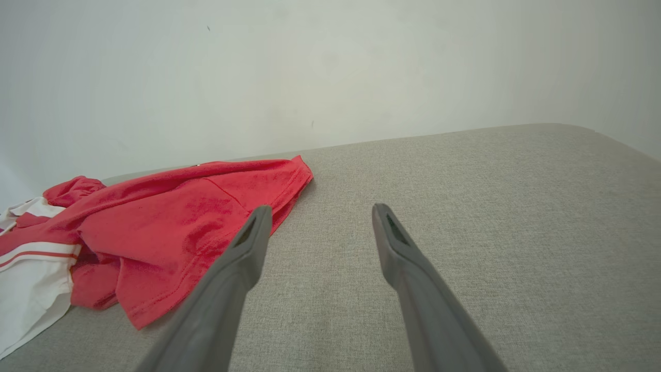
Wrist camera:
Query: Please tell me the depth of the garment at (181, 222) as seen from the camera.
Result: ~24 cm.
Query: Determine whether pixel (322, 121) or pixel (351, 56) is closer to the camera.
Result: Pixel (351, 56).
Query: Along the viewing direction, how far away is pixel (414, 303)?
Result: ~7 cm.
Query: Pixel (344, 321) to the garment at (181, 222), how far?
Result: ~18 cm.
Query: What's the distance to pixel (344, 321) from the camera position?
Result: ~18 cm.
